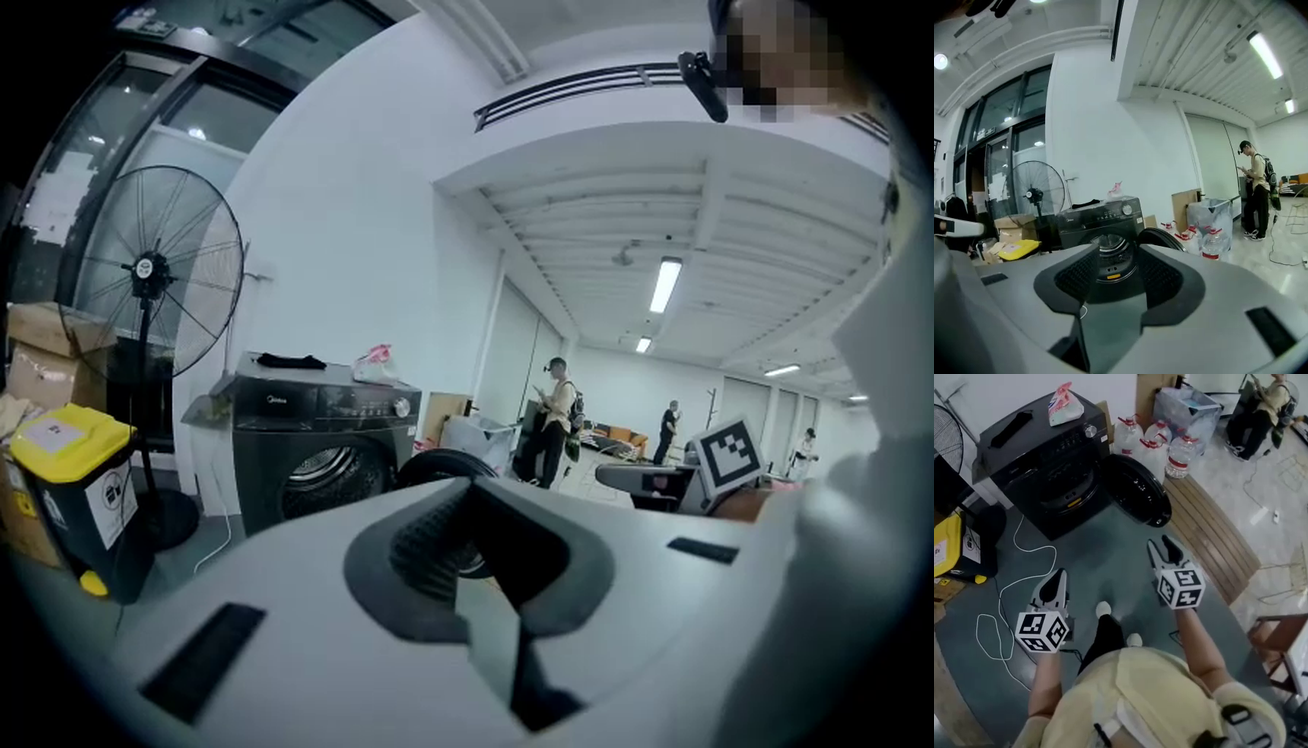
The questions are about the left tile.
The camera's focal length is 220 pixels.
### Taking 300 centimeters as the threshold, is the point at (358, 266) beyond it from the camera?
nope

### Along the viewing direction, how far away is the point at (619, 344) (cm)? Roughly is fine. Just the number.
442

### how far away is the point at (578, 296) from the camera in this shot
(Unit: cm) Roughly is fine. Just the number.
324

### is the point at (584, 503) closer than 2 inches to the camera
nope

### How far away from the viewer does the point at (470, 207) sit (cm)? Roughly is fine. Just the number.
174

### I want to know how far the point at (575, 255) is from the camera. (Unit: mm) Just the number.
2270

